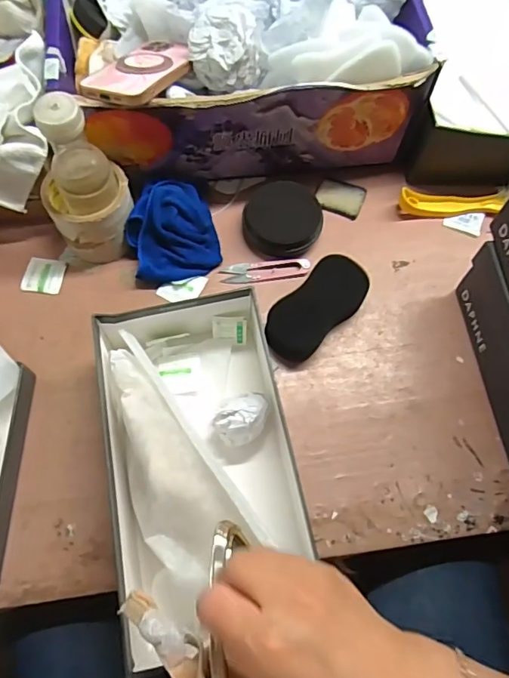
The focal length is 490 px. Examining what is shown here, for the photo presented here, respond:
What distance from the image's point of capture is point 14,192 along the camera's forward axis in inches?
20.81

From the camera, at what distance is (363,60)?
0.48 metres

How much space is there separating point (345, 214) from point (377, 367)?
0.651 ft

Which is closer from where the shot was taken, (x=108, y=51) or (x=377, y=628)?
(x=377, y=628)

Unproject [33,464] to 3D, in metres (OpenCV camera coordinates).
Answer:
(-0.221, 0.126, 0.494)

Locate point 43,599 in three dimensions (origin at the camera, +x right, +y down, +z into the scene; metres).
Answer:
(-0.191, 0.235, 0.446)

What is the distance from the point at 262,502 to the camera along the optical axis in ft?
1.53

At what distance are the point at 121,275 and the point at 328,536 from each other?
362 millimetres

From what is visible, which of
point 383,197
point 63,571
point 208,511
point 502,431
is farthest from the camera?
point 383,197

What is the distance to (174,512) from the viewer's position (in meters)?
0.41

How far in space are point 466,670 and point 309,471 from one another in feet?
0.83

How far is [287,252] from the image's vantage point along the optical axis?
574 mm

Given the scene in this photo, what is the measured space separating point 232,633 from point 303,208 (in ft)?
1.45

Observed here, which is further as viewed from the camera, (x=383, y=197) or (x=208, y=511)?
(x=383, y=197)

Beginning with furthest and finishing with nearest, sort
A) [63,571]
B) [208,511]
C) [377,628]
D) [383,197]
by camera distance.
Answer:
[383,197] > [63,571] > [208,511] > [377,628]

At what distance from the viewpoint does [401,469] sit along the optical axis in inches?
19.61

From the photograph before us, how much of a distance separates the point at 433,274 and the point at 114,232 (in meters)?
0.37

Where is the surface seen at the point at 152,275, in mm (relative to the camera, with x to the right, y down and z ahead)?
(-115, -71, 556)

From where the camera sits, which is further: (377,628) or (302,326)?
(302,326)

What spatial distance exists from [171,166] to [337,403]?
335mm

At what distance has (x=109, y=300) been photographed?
56.6 centimetres

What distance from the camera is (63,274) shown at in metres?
0.57

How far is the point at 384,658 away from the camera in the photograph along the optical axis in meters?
0.24
